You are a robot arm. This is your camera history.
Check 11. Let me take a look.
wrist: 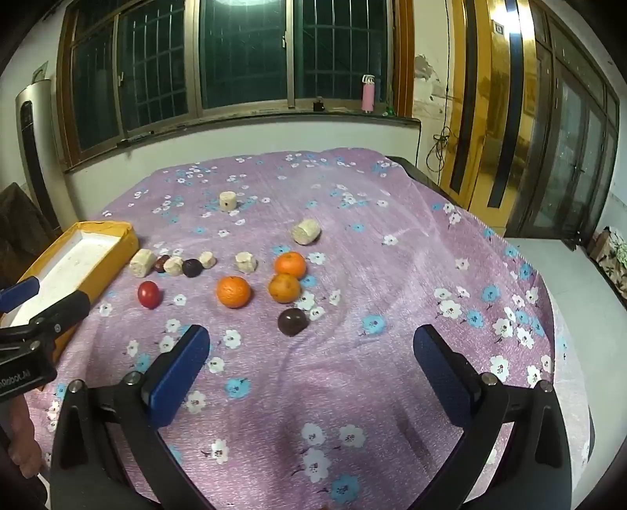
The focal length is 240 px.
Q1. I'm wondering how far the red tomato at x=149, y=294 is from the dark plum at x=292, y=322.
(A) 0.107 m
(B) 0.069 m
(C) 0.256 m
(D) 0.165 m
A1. (D)

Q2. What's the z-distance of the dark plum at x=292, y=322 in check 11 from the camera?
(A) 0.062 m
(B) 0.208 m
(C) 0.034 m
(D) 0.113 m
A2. (B)

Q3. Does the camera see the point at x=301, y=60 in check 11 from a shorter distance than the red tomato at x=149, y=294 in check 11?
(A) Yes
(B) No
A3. (B)

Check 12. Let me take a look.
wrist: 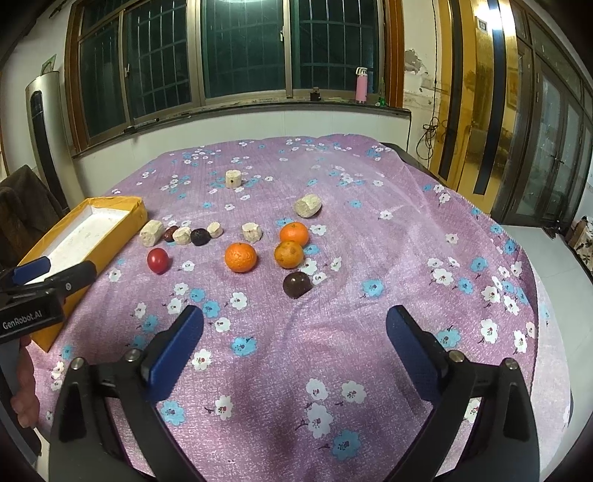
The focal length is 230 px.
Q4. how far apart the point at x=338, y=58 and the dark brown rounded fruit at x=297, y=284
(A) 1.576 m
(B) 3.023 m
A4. (A)

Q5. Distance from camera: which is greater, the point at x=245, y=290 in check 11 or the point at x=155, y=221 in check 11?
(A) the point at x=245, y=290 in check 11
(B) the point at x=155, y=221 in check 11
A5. (B)

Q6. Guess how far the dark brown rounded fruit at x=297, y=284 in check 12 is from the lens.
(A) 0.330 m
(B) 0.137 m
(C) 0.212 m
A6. (C)

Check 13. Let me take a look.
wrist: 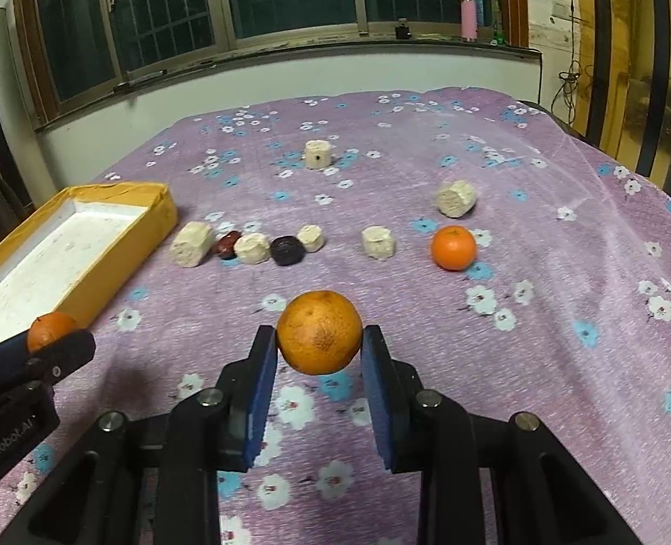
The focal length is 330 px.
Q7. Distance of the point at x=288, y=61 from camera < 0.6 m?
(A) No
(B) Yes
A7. (A)

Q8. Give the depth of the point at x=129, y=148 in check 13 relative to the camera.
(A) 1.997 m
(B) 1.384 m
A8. (B)

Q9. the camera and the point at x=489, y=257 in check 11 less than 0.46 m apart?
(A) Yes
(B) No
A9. (A)

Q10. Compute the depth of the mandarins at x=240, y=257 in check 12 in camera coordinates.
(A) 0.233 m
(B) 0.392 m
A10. (A)

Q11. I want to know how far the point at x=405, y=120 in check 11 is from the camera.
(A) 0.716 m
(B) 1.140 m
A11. (B)

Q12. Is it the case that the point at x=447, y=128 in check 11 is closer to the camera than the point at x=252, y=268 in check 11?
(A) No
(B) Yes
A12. (A)

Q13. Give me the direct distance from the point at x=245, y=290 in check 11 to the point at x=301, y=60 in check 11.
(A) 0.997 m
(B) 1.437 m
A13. (B)

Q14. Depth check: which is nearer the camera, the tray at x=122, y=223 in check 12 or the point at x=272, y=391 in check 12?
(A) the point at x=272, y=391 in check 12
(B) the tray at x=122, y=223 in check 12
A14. (A)

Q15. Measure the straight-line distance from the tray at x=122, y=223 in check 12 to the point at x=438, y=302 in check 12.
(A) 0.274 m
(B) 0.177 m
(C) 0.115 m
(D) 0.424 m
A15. (D)

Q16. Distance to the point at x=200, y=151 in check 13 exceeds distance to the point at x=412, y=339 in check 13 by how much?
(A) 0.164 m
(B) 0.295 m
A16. (B)

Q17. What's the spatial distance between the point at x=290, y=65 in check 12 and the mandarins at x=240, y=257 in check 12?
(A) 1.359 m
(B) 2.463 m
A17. (A)

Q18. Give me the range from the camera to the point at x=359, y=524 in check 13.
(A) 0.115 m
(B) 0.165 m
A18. (A)

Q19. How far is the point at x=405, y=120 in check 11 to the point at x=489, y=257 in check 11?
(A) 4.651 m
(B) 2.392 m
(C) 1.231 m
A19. (C)

